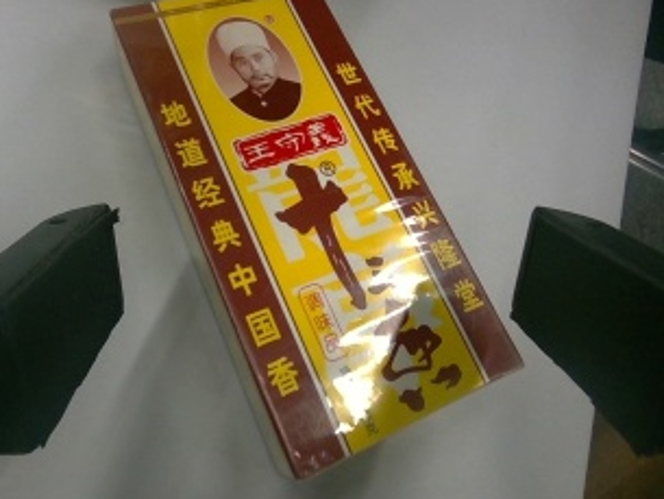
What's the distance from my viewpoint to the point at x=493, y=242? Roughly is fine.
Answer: 15 cm
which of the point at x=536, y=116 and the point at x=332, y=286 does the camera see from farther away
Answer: The point at x=536, y=116
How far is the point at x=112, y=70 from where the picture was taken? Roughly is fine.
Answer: 14 cm
